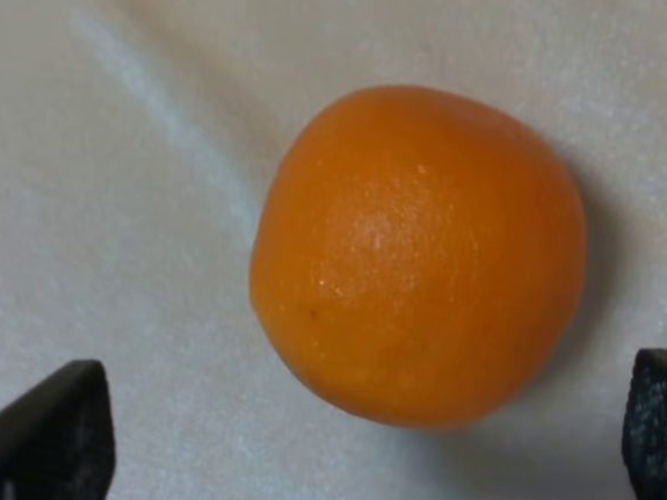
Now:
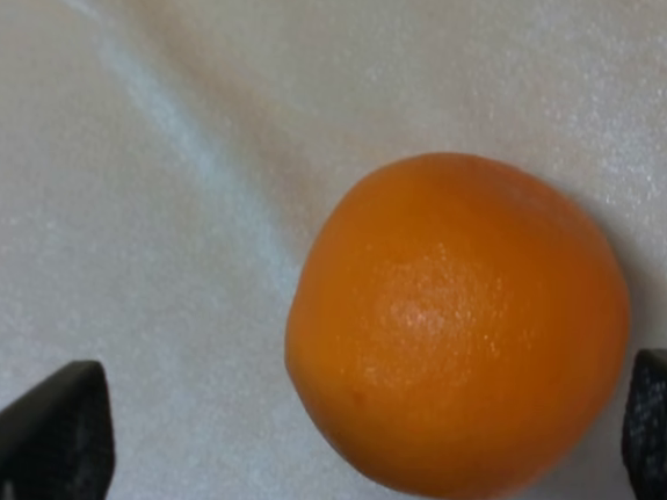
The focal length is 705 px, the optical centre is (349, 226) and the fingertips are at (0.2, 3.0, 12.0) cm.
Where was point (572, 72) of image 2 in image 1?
[525, 12]
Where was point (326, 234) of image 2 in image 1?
[285, 166]
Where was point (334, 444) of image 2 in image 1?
[297, 373]
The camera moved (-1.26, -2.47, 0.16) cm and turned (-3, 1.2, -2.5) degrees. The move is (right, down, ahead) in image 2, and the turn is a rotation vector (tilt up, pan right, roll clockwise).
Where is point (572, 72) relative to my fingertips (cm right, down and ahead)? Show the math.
Match in image 1: (525, 12)
Lens distortion: small
With the camera's turn undone = (525, 12) rotated by (3, -1.2, 2.5) degrees = (522, -20)
Parallax in y = -20 − 72 = -92 px
Pixels from centre = -20 − 226 = -246 px
Depth = (focal length × move down − pixels from centre × move ahead) / parallax = (705 × (-2.47) − (-246) × 0.16) / (-92) = (-1741.35 − (-39.36)) / (-92) = -1701.99 / (-92) = 18.5 cm
Right of the camera = (x − centre x) × depth / focal length = (572 − 349) × 18.5 / 705 = 5.9 cm
Down from the camera = (y − centre y) × depth / focal length = (72 − 226) × 18.5 / 705 = -4.0 cm
From the fingertips = (right, down, depth) − fingertips = (5.9, -4.0, 18.5) − (0.2, 3.0, 12.0) = (5.7, -7.0, 6.5) cm
Between the fingers? no
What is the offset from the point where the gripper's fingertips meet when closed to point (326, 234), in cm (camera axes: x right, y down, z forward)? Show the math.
Match in image 1: (285, 166)
Lens distortion: small
With the camera's turn undone = (285, 166) rotated by (3, -1.2, 2.5) degrees = (273, 125)
Parallax in y = 125 − 234 = -109 px
Pixels from centre = 125 − 226 = -101 px
Depth = (focal length × move down − pixels from centre × move ahead) / parallax = (705 × (-2.47) − (-101) × 0.16) / (-109) = (-1741.35 − (-16.16)) / (-109) = -1725.19 / (-109) = 15.8 cm
Right of the camera = (x − centre x) × depth / focal length = (326 − 349) × 15.8 / 705 = -0.5 cm
Down from the camera = (y − centre y) × depth / focal length = (234 − 226) × 15.8 / 705 = 0.2 cm
From the fingertips = (right, down, depth) − fingertips = (-0.5, 0.2, 15.8) − (0.2, 3.0, 12.0) = (-0.7, -2.8, 3.8) cm
Between the fingers? no
